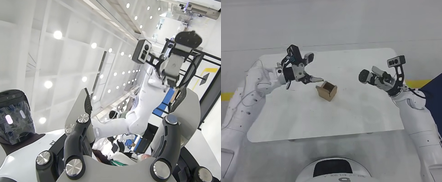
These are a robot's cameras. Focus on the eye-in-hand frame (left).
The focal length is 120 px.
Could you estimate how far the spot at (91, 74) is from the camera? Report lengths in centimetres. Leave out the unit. 487.2
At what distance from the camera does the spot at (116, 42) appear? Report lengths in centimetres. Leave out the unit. 528.0
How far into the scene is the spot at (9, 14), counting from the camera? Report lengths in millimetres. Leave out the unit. 2268
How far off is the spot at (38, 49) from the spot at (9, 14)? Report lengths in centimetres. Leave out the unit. 85.2
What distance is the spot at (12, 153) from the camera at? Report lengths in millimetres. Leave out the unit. 432
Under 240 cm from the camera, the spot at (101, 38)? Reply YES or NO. NO.
